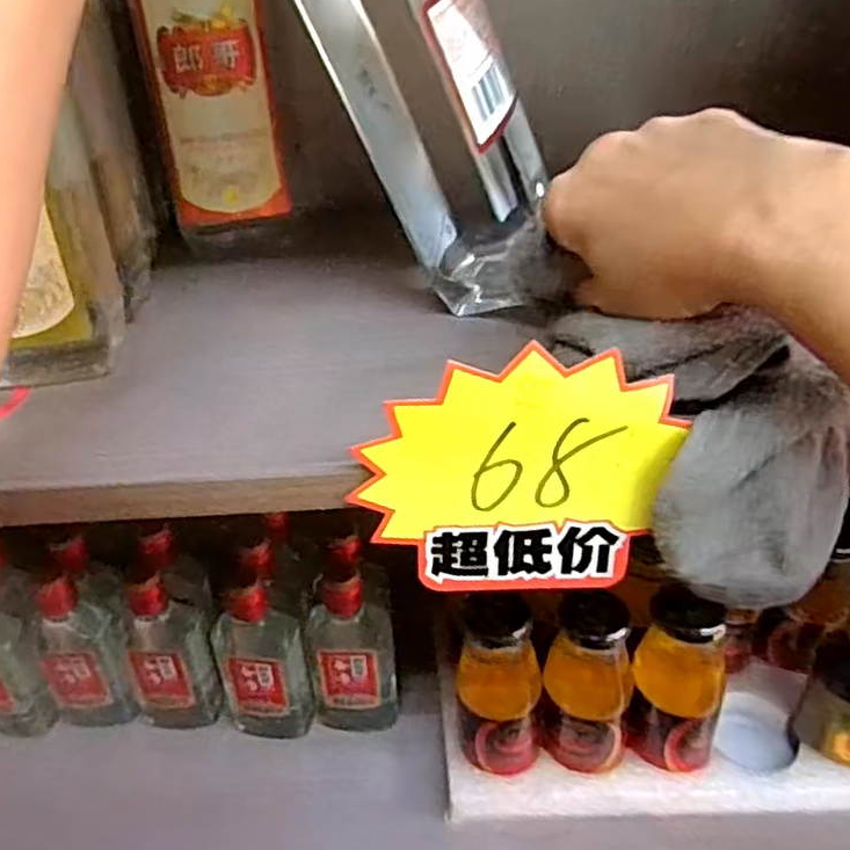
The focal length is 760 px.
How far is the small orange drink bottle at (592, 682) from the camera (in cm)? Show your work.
Edges: (586, 592), (586, 774)
Real size ~ 11.1 cm
Size in pixels = 774 - 592 = 182 px
Depth = focal length * real size / size in pixels = 760 * 11.1 / 182 = 46.4 cm
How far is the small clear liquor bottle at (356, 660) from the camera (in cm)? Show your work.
Edges: (341, 575), (361, 730)
Real size ~ 10.8 cm
Size in pixels = sqrt((361 - 341)**2 + (730 - 575)**2) = 156 px
Depth = focal length * real size / size in pixels = 760 * 10.8 / 156 = 52.6 cm
